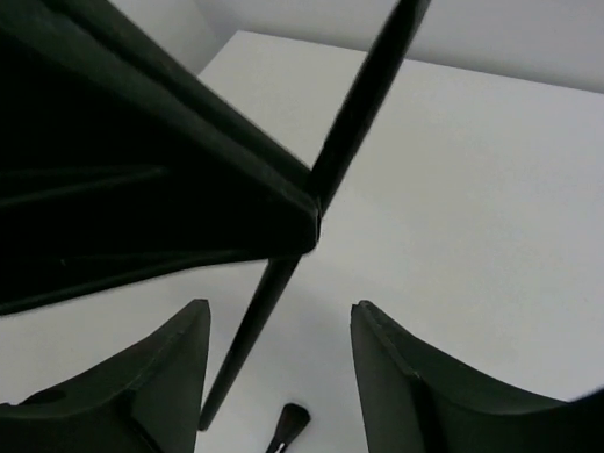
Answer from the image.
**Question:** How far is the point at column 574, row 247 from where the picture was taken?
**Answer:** approx. 36.5 cm

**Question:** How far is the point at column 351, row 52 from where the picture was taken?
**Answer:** approx. 60.0 cm

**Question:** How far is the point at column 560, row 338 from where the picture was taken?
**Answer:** approx. 33.5 cm

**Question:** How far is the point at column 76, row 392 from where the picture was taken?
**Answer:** approx. 7.5 cm

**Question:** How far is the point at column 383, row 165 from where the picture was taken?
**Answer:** approx. 48.2 cm

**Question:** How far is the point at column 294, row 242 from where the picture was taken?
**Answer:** approx. 10.4 cm

